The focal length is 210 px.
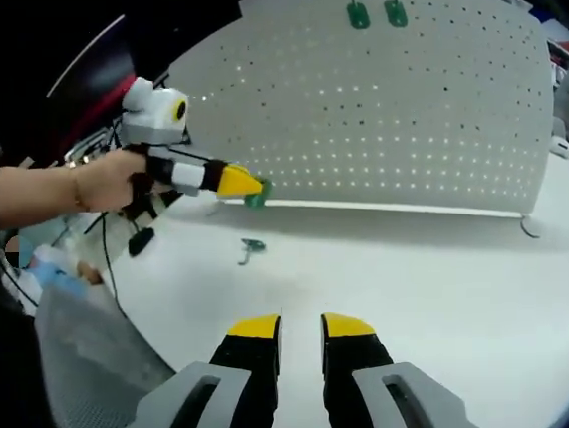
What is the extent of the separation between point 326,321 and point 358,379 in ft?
0.159

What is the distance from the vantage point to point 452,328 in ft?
0.476

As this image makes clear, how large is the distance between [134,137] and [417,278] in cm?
36.1

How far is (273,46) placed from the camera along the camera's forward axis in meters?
0.247

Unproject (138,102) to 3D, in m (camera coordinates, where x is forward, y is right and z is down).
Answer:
(0.155, -0.152, -0.113)

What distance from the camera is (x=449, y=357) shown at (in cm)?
12.2

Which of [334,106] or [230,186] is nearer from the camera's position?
[230,186]

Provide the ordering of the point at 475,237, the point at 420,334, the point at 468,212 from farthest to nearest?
the point at 468,212
the point at 475,237
the point at 420,334

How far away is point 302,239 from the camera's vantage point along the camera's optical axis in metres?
0.336

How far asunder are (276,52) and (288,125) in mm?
126

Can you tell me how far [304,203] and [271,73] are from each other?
24.7 centimetres

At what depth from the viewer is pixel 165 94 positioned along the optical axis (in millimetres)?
170

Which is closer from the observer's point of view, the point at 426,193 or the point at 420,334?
the point at 420,334

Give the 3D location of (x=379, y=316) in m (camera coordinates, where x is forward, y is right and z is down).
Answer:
(0.195, 0.102, 0.113)

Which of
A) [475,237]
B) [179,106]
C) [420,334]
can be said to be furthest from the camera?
[475,237]

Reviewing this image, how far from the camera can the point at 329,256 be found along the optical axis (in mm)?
291

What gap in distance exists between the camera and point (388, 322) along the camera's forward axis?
18.5cm

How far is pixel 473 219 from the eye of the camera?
24.7 cm

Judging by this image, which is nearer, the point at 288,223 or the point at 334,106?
the point at 334,106

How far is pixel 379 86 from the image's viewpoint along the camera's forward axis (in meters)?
0.227

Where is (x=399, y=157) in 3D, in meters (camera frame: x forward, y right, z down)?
(0.276, 0.170, -0.086)

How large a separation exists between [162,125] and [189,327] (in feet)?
0.842

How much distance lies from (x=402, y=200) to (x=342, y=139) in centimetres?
14.2
